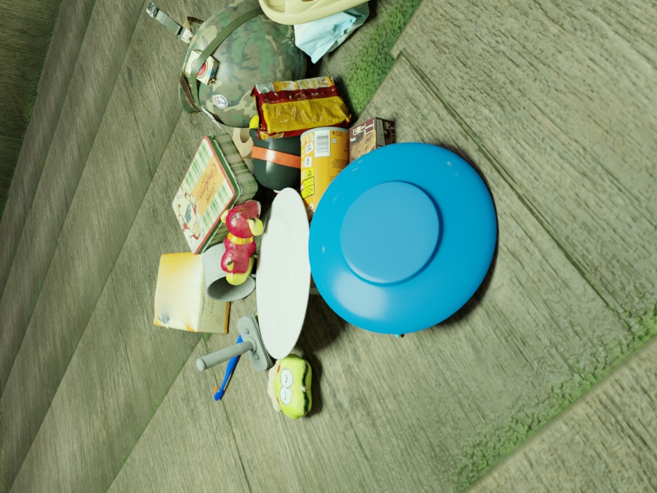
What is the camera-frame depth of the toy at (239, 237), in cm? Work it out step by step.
Edges: (242, 203), (241, 284)
Real size across the line of sight: about 12.3 cm
Size in pixels = sqrt((242 - 241)^2 + (284 - 203)^2) = 81 px
Focal length: about 640 px
Distance from the camera = focal length * real size / size in pixels = 640 * 12.3 / 81 = 97.2 cm
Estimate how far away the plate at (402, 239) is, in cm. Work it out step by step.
Edges: (400, 143), (400, 335)
Real size across the line of sight: about 21.8 cm
Size in pixels = 335 - 143 = 192 px
Distance from the camera = focal length * real size / size in pixels = 640 * 21.8 / 192 = 72.7 cm
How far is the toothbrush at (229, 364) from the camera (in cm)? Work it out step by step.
Edges: (242, 339), (215, 401)
Real size across the line of sight: about 11.6 cm
Size in pixels = sqrt((242 - 215)^2 + (401 - 339)^2) = 68 px
Distance from the camera = focal length * real size / size in pixels = 640 * 11.6 / 68 = 109.2 cm
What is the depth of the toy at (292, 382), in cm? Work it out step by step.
Edges: (292, 353), (292, 419)
Real size across the line of sight: about 9.4 cm
Size in pixels = 419 - 353 = 66 px
Distance from the camera = focal length * real size / size in pixels = 640 * 9.4 / 66 = 91.2 cm
